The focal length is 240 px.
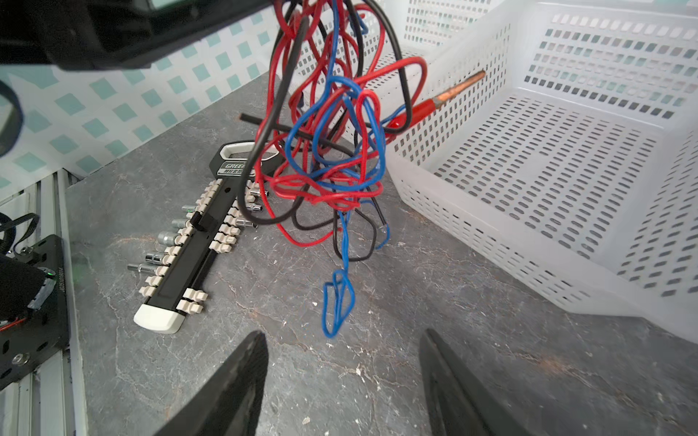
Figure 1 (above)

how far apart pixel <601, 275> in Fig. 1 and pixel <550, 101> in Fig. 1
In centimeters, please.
About 32.9cm apart.
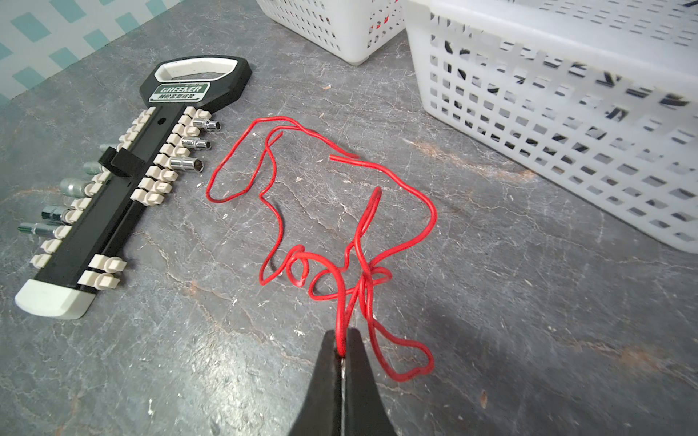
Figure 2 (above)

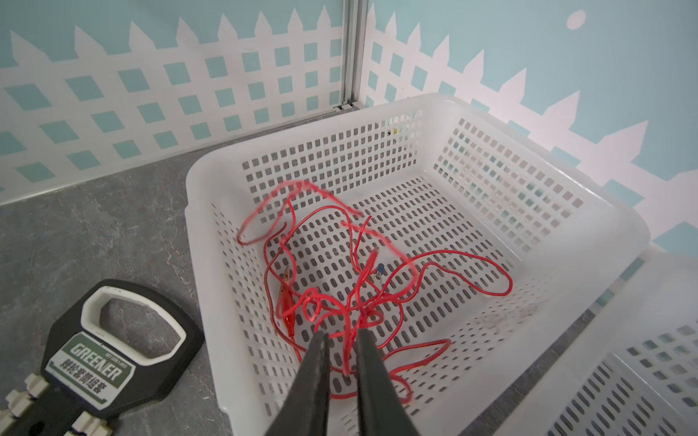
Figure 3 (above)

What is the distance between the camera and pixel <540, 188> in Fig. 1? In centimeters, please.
About 27.8cm.
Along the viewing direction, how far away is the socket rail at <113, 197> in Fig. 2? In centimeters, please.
About 21.5cm.
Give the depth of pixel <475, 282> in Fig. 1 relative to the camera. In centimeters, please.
24.0cm.
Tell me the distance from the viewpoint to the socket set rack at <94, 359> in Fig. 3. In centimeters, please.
About 20.7cm.
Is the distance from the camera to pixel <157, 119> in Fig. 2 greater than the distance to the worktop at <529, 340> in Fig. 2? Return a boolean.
true
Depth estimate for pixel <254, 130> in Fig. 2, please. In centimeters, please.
Roughly 24.8cm.
